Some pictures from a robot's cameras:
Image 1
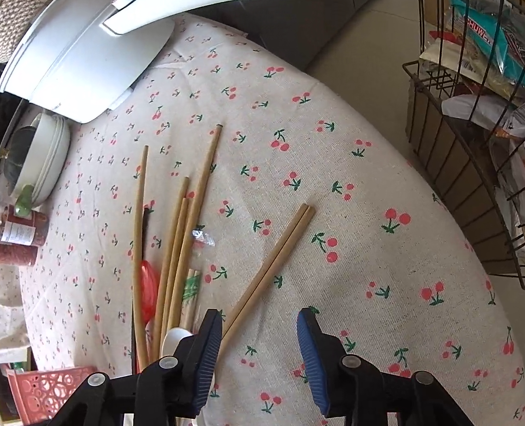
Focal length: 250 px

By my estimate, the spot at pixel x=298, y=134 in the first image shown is 15.8 cm from the camera.
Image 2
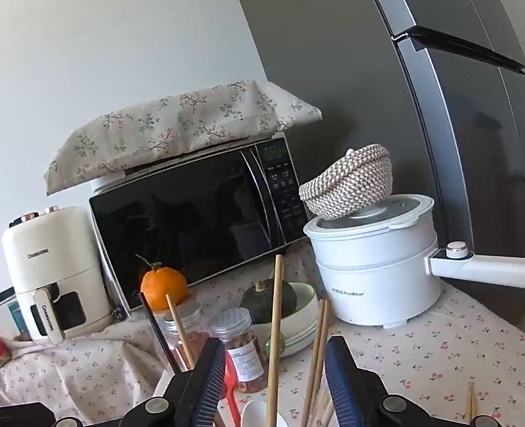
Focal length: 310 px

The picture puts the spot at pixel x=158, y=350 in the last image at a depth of 60.5 cm.
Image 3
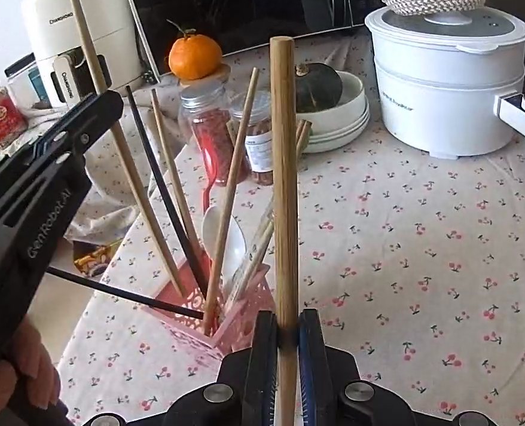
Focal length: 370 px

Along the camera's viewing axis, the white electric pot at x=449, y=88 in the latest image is 37.9 cm out.
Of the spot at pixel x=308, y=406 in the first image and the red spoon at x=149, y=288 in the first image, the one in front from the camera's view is the spot at pixel x=308, y=406 in the first image.
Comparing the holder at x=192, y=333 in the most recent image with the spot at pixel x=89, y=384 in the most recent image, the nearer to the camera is the holder at x=192, y=333 in the most recent image.
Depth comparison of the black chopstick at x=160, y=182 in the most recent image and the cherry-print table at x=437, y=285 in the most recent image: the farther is the cherry-print table.
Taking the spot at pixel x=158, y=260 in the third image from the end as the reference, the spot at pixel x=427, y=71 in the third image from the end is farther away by 3.8 cm.
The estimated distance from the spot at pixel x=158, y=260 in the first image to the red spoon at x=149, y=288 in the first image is 2.3 cm.
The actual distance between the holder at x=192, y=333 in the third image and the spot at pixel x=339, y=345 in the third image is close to 14.0 cm.
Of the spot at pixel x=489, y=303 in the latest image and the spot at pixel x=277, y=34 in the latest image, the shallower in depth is the spot at pixel x=489, y=303 in the latest image.
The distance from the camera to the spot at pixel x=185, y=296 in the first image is 15.3 cm.
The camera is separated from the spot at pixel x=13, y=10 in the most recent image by 71.3 cm.
